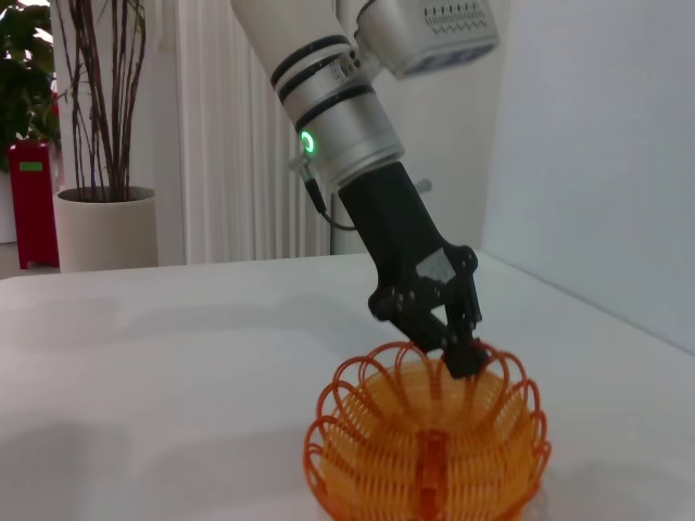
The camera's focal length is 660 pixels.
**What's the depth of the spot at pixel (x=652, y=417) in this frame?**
I'd estimate 18.1 in.

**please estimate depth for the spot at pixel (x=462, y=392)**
I'd estimate 15.8 in.

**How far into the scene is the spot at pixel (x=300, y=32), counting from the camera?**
It's 14.0 in away.

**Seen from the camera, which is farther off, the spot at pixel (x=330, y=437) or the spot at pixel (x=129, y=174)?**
The spot at pixel (x=129, y=174), by depth.

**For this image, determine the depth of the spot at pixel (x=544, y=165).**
The spot at pixel (x=544, y=165) sits about 29.1 in away.

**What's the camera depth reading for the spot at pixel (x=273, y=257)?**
Looks like 71.4 in.

